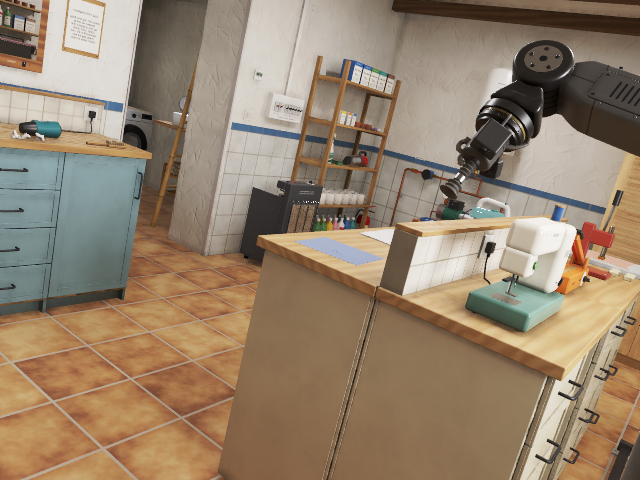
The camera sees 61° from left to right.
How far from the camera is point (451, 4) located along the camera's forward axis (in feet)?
16.213

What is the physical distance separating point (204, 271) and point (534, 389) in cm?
304.1

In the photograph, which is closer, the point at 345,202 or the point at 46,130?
the point at 46,130

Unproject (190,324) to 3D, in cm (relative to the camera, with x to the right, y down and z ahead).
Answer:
(-72.9, 47.6, 308.5)

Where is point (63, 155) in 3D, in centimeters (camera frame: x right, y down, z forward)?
(-122.4, -40.3, 261.4)

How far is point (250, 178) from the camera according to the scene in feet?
14.763

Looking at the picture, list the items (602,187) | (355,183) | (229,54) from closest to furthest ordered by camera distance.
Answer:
(229,54) < (602,187) < (355,183)

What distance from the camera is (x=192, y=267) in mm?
4034

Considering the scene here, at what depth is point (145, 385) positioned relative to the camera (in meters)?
2.386

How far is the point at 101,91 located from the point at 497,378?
285.8 centimetres

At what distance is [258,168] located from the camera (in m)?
4.537

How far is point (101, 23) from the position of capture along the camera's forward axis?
311.9 centimetres

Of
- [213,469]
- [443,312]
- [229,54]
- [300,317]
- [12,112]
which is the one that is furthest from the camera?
[229,54]

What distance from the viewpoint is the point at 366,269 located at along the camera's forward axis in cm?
166.3

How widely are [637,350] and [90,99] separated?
4.133 meters

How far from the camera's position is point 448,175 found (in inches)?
209.79

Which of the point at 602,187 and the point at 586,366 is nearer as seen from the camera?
the point at 586,366

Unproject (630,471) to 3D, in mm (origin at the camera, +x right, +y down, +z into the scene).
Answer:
(461, 344, 813)

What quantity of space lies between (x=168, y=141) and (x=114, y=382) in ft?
14.157

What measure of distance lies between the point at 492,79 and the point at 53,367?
13.002 feet

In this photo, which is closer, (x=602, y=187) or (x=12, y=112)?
(x=12, y=112)

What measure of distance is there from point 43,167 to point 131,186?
494mm

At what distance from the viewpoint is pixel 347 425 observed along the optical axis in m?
1.607
